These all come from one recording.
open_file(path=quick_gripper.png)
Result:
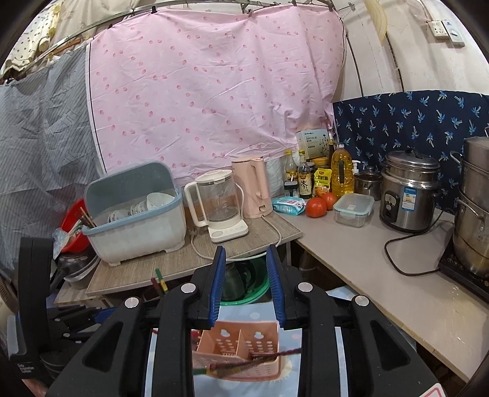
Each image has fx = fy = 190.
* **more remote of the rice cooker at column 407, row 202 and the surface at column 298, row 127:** The surface at column 298, row 127
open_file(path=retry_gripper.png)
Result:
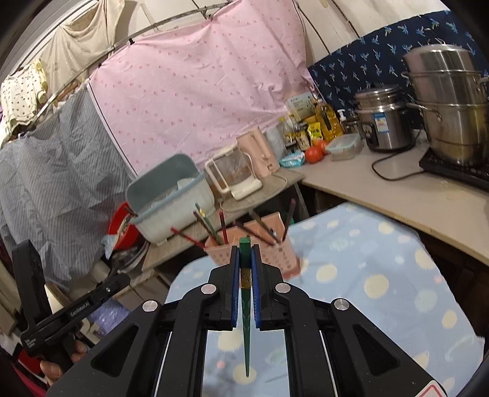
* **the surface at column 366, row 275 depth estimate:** 12 in
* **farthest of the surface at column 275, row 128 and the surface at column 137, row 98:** The surface at column 275, row 128
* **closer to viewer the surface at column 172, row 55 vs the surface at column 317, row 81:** The surface at column 172, row 55
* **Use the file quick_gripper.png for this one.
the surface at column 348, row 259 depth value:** 19 in
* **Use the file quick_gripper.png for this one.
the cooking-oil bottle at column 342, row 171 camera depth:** 29 in
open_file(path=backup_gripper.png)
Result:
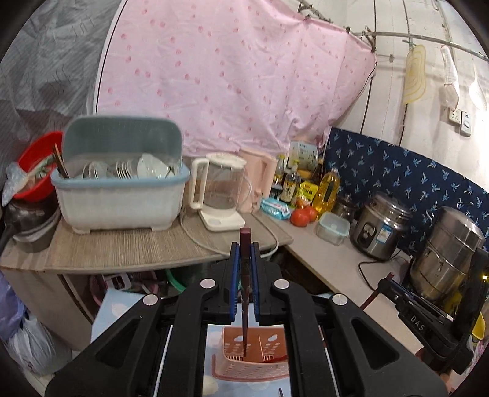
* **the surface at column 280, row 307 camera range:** 3 in
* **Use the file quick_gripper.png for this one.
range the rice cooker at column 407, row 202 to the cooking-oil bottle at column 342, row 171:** 13 in
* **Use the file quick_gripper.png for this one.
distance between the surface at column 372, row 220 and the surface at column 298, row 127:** 26 in
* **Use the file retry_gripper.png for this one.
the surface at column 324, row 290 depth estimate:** 13 in
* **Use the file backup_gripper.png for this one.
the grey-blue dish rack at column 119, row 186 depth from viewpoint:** 15 in
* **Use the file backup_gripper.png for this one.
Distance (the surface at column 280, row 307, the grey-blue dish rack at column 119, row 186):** 17 in
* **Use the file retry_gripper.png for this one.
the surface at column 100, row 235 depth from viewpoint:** 34 in
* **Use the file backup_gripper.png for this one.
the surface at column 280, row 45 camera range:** 27 in
